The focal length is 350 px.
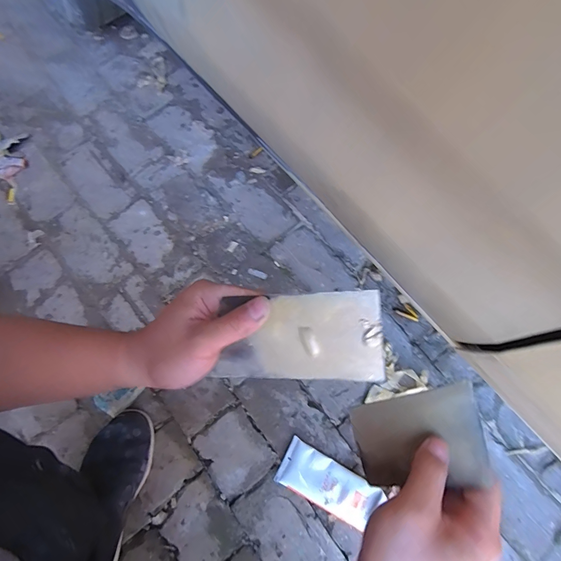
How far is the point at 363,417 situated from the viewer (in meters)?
0.343

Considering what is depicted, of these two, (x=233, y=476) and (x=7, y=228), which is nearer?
(x=233, y=476)

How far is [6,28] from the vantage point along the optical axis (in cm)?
92.5

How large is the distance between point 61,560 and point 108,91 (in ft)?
3.122

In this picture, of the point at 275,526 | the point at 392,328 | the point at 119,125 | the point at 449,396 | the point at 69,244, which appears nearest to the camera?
the point at 449,396

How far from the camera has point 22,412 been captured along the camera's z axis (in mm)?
621

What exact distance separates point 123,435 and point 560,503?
72.7cm

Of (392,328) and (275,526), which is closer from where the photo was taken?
(275,526)

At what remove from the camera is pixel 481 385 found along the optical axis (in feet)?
2.066

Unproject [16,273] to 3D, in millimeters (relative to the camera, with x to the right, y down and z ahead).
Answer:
(-549, -15, 722)

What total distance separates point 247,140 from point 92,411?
0.664 metres

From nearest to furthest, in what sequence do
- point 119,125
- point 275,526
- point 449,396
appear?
1. point 449,396
2. point 275,526
3. point 119,125

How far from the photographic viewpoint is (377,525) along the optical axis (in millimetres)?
246

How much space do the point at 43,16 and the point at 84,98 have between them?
31.8 cm

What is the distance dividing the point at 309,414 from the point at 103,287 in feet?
1.588

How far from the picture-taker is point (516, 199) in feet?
1.277

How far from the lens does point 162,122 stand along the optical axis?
0.839 metres

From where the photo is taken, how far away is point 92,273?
2.374 feet

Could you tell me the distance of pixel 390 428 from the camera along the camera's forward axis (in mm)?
318

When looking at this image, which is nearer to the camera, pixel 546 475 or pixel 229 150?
pixel 546 475

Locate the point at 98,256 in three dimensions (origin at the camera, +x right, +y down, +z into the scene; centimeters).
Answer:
(-38.5, -5.1, 73.4)

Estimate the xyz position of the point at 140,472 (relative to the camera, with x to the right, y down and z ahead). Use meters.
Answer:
(-0.232, 0.318, 0.574)

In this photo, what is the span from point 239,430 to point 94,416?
263mm
